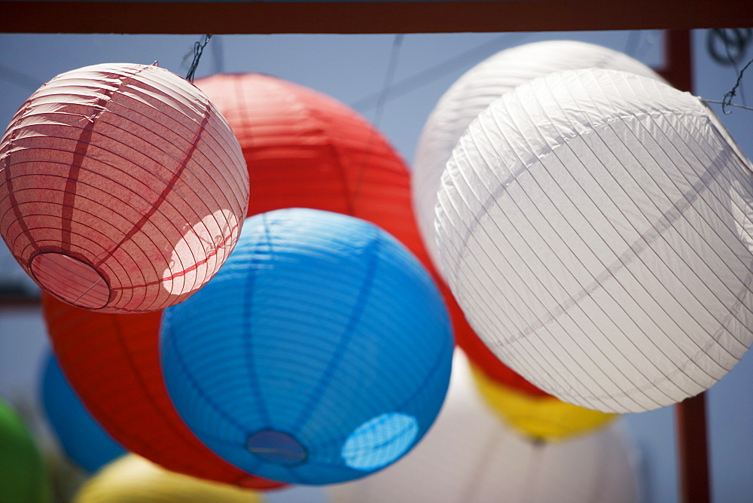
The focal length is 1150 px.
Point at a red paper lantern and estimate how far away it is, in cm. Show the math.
Position in the image: (331, 173)
Edges: (211, 77), (545, 393)
Size in pixels = sqrt((545 - 211)**2 + (393 - 77)**2) = 460 px
True size ~ 63.8 cm
Depth = focal length * true size / size in pixels = 1150 * 63.8 / 460 = 159.5 cm
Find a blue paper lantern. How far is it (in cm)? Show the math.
Position in the image: (309, 349)
Edges: (169, 391), (445, 308)
Size in pixels = sqrt((445 - 169)**2 + (391 - 308)**2) = 288 px
True size ~ 33.6 cm
Depth = focal length * true size / size in pixels = 1150 * 33.6 / 288 = 134.2 cm
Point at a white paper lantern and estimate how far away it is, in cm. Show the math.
Position in the image: (488, 92)
Edges: (411, 187), (585, 42)
Size in pixels = sqrt((585 - 411)**2 + (187 - 42)**2) = 226 px
True size ~ 30.4 cm
Depth = focal length * true size / size in pixels = 1150 * 30.4 / 226 = 154.7 cm
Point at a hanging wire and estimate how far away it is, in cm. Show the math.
Position in the image: (196, 57)
Edges: (188, 80), (206, 35)
Size in pixels = sqrt((206 - 188)**2 + (80 - 35)**2) = 48 px
True size ~ 5.9 cm
Depth = focal length * true size / size in pixels = 1150 * 5.9 / 48 = 141.4 cm
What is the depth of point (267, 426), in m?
1.321
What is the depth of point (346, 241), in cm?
137.1
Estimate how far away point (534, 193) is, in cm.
123.4
